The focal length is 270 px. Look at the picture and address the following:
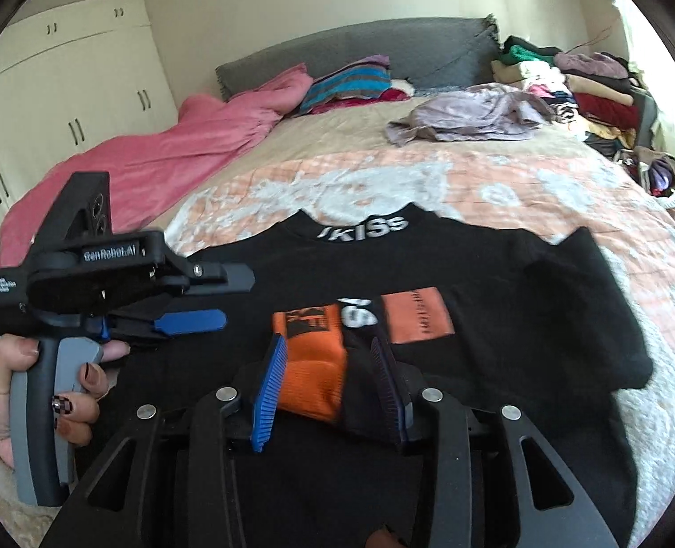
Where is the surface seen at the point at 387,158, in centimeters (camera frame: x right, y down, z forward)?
(9.4, -21.5, 47.4)

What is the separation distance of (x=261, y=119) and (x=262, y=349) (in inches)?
49.79

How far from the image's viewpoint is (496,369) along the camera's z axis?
0.465 ft

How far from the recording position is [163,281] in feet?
0.359

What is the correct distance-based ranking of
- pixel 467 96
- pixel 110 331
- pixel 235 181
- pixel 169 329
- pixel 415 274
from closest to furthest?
1. pixel 110 331
2. pixel 169 329
3. pixel 415 274
4. pixel 235 181
5. pixel 467 96

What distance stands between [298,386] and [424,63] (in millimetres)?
1936

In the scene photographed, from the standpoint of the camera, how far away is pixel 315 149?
2.238ft

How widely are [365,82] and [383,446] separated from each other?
1.632 meters

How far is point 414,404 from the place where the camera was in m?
0.075

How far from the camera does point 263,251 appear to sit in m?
0.283

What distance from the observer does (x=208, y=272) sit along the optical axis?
131 mm

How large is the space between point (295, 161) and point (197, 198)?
20.9 cm

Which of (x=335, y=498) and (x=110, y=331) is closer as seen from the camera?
(x=335, y=498)

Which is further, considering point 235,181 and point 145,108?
point 145,108

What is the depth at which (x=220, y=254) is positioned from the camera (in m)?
0.296

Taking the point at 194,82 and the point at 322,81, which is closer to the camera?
the point at 322,81

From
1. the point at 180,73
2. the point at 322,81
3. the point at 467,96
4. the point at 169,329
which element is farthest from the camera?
the point at 180,73

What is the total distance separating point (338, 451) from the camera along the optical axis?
126mm

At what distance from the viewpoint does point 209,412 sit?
0.210 feet

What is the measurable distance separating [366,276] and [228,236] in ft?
0.749

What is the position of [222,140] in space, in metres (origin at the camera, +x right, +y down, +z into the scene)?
(-0.405, -0.476, 0.823)

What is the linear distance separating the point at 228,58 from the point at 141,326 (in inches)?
98.82

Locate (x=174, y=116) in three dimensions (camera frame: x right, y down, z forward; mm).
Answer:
(-1623, -1597, 2055)
